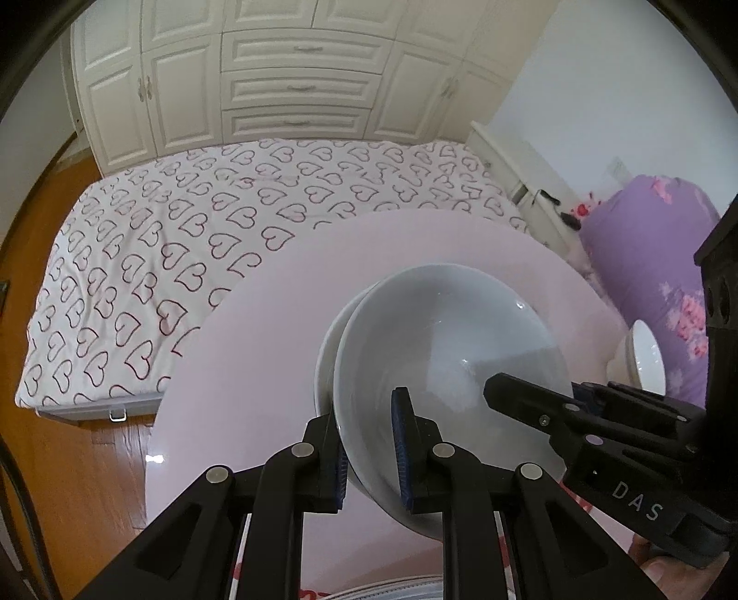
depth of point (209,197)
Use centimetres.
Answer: Depth: 76.9 centimetres.
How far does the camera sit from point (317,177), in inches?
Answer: 35.0 inches.
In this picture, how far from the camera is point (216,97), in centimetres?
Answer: It's 89.4 centimetres away.
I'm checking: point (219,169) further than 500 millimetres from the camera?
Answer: Yes.
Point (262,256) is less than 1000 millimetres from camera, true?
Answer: Yes.
